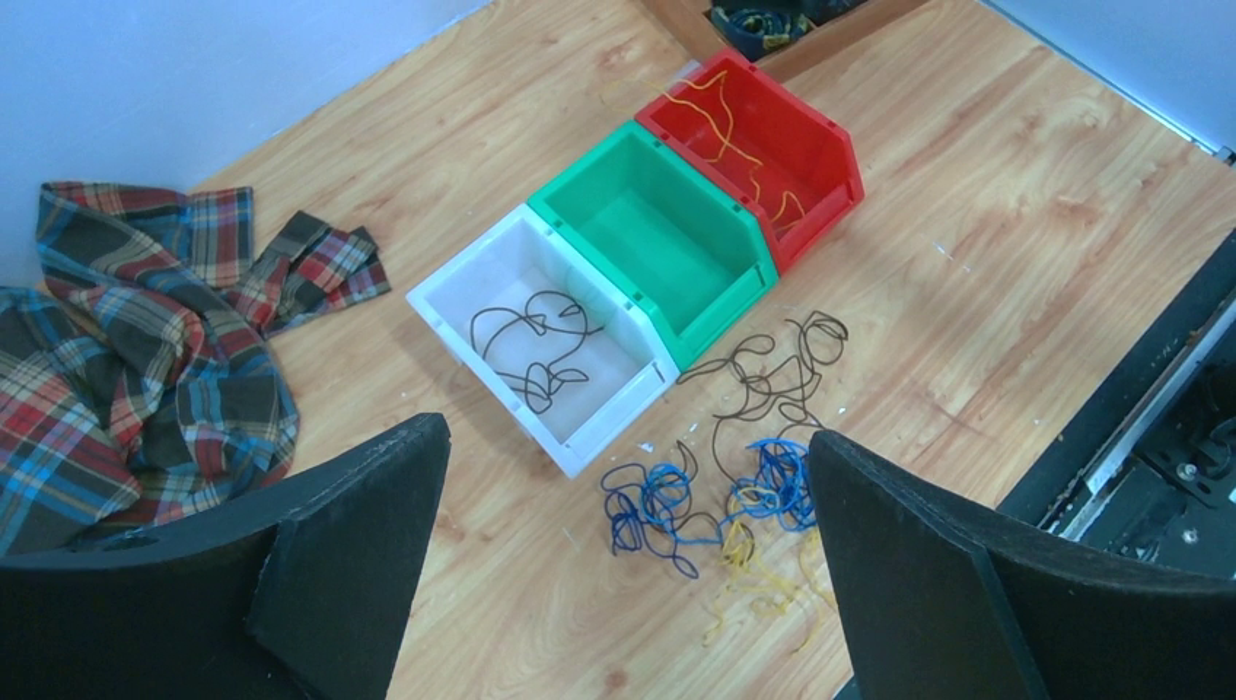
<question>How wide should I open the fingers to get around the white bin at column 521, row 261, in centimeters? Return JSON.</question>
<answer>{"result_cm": 12.0}</answer>
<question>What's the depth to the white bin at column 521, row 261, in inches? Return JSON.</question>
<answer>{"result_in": 21.3}</answer>
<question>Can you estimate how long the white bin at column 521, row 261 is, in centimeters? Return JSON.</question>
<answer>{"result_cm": 18.5}</answer>
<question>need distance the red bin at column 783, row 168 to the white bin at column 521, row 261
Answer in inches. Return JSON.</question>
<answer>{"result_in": 10.4}</answer>
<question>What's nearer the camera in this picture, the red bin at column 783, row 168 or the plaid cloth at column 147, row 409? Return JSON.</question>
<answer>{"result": "plaid cloth"}</answer>
